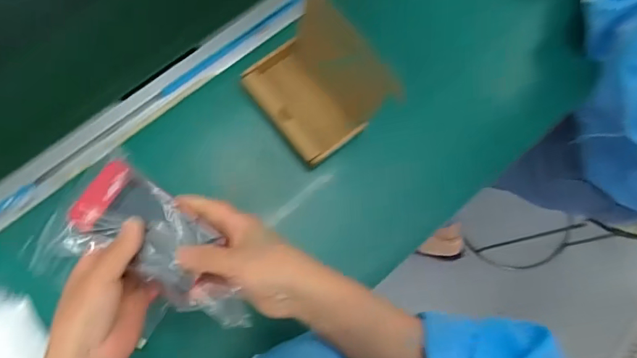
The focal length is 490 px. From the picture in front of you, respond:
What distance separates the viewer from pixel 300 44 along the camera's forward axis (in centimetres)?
54.3

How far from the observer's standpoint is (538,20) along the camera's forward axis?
0.651m

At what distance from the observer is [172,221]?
1.286 ft

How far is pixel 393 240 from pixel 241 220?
0.227m

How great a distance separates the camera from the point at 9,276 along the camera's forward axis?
47.8 cm

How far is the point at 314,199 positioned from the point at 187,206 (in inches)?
7.93

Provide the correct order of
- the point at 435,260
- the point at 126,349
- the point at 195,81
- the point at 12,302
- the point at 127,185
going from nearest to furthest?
the point at 126,349 < the point at 127,185 < the point at 12,302 < the point at 195,81 < the point at 435,260

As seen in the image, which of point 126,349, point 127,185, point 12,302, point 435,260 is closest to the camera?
point 126,349

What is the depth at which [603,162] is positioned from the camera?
82.4cm

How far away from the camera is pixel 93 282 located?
347 mm

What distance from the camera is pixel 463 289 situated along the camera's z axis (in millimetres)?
1397

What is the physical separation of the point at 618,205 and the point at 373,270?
0.570 meters

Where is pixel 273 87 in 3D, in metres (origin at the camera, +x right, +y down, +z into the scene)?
(-0.052, -0.104, 0.550)

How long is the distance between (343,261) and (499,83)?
1.031 ft

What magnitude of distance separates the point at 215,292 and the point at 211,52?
32.4cm

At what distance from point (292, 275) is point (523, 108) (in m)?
0.431

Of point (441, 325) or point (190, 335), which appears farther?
point (190, 335)

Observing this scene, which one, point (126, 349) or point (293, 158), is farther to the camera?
point (293, 158)

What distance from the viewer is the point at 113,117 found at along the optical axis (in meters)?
0.542

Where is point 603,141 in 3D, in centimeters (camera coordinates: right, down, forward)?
(43.4, -5.8, 78.4)

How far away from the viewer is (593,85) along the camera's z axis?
63.1 cm

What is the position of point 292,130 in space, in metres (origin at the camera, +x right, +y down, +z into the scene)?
(-0.030, -0.054, 0.535)
